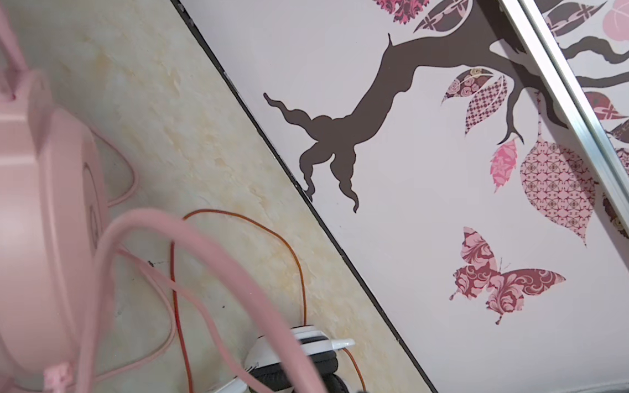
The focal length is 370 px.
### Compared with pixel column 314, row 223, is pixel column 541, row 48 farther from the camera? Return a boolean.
False

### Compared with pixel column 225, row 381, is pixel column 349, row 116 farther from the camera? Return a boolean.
True

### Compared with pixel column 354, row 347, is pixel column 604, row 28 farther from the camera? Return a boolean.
False

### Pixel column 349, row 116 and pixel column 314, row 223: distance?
Around 0.18 m

